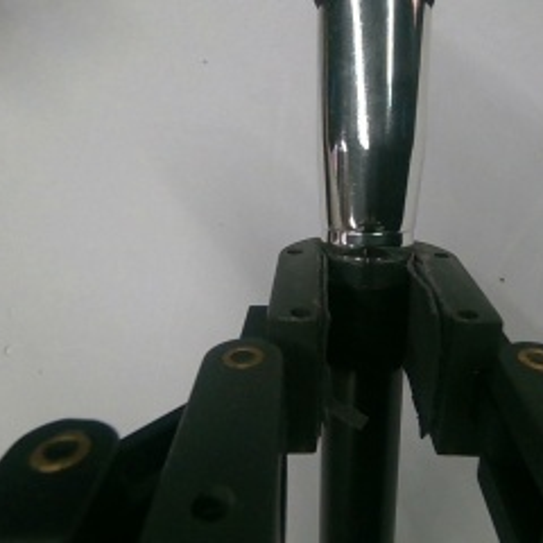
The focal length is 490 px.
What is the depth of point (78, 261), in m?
0.188
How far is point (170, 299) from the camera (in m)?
0.174
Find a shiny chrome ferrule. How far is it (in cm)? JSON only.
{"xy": [374, 35], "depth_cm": 7.4}
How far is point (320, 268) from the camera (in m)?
0.082
